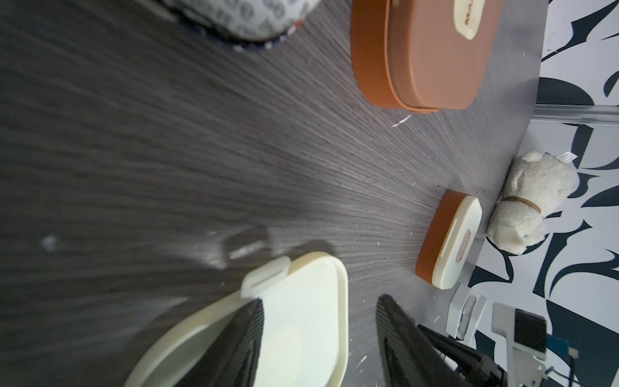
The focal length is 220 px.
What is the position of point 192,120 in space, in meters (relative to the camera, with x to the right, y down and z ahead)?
(-0.036, -0.018, 0.063)

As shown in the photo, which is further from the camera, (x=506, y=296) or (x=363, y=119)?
(x=506, y=296)

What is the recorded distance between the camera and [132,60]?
0.052 metres

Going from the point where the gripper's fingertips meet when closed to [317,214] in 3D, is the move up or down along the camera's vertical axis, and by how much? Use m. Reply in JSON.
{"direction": "up", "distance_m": 0.037}

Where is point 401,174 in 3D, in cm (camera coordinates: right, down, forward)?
(6.5, -0.8, 16.1)

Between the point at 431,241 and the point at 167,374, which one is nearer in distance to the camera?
the point at 167,374

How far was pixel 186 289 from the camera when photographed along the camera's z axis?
7.5 cm

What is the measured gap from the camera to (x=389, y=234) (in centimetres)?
17.5

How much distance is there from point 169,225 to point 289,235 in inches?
1.92

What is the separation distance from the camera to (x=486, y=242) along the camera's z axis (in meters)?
0.669

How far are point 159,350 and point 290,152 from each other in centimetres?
7.9

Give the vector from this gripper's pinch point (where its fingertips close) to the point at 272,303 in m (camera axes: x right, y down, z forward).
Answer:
(-0.020, 0.001, 0.007)

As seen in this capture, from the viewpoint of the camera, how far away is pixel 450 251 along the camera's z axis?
226 millimetres

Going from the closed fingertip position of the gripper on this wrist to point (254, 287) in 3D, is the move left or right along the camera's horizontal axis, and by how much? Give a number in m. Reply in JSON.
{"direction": "left", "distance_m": 0.026}

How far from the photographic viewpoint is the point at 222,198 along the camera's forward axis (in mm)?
75

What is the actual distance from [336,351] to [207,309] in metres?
0.110

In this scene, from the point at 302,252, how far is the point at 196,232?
0.054 m

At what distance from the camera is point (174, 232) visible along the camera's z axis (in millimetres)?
68

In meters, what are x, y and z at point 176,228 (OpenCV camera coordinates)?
(-0.043, 0.012, 0.068)

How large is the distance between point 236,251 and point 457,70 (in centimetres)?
13.5

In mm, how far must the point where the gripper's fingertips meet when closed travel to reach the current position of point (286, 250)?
27

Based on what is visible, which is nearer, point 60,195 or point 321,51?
point 60,195

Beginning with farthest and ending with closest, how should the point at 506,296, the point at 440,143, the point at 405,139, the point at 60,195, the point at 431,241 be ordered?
the point at 506,296 → the point at 431,241 → the point at 440,143 → the point at 405,139 → the point at 60,195

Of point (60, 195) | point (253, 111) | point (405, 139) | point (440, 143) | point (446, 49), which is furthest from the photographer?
point (440, 143)

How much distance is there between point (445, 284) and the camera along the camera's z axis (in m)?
0.247

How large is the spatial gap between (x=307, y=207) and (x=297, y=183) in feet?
0.048

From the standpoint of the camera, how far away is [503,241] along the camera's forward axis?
53.2cm
